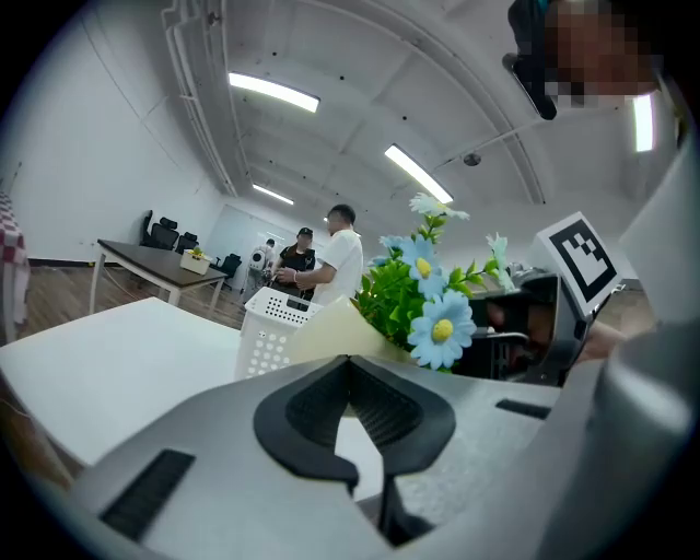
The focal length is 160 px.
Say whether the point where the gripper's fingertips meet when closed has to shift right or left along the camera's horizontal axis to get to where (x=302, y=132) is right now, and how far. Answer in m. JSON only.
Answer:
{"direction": "left", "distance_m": 0.933}

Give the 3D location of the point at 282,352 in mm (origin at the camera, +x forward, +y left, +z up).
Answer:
(211, 93, -108)

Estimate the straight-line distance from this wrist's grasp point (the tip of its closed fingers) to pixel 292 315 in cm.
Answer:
48.3

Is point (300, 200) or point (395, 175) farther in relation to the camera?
point (300, 200)

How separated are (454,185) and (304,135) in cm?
308.2

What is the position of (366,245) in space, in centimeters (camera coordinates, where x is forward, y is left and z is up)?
(573.1, -64.0, 110.3)

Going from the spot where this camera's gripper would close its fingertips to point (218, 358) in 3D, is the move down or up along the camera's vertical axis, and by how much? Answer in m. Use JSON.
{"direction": "down", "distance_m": 0.163}

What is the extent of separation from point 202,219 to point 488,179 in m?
6.54

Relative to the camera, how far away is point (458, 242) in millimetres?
3020

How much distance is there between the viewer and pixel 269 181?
14.581 feet

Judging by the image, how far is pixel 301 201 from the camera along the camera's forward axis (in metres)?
5.30

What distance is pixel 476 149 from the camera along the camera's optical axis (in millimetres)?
1268

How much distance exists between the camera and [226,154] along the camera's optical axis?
2.93 meters

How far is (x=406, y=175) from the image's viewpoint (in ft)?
9.63

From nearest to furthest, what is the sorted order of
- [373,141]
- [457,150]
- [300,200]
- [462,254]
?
[457,150] → [373,141] → [462,254] → [300,200]

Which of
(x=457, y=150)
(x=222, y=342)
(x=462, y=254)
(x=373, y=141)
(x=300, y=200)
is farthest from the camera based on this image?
(x=300, y=200)

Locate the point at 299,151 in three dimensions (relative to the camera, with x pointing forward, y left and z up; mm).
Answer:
(3170, 1143, 2888)

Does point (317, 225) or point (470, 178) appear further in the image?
point (317, 225)

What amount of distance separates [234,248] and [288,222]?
75.26 inches

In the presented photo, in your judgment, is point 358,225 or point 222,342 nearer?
point 222,342

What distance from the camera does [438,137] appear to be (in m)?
1.82

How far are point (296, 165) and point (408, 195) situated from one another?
2.94m

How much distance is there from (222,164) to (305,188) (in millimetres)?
2248

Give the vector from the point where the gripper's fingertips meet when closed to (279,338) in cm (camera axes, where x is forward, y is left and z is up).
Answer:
(9.8, 10.3, -3.2)

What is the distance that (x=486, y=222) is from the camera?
2.53 metres

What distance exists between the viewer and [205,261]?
112.9cm

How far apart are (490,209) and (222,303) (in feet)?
18.26
